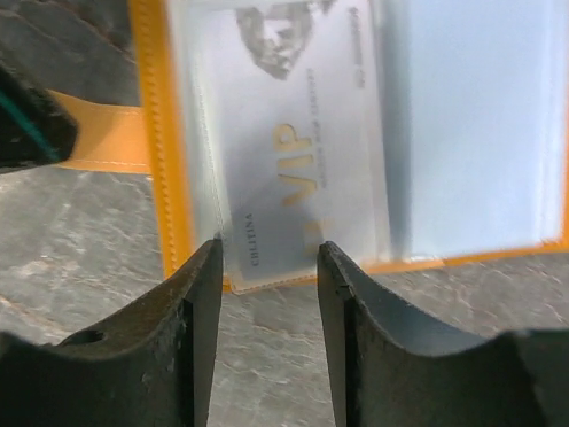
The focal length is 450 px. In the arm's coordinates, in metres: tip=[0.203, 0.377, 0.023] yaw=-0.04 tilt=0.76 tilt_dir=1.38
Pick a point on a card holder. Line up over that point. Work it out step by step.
Card holder: at (396, 114)
Going straight down, the gripper lands at: (267, 249)
Error right in the image: about 0.044 m
Error up in the image: about 0.046 m
Image right, in the arm's axes = (cos(yaw), sin(yaw)) = (cos(-0.04), sin(-0.04)) = (0.999, -0.040)
Image up, in the arm's axes = (-sin(yaw), cos(yaw)) = (0.040, 0.999)
Move = error right * image right + error up * image up = 0.044 * (0.999, -0.040) + 0.046 * (0.040, 0.999) = (0.046, 0.044) m
Goal = tip + move = (0.203, 0.377) + (0.046, 0.044) = (0.249, 0.421) m
Distance to move = sqrt(0.046^2 + 0.044^2) = 0.064 m
Lined up before moving (within 0.02 m)? 0.064 >= 0.02, so no
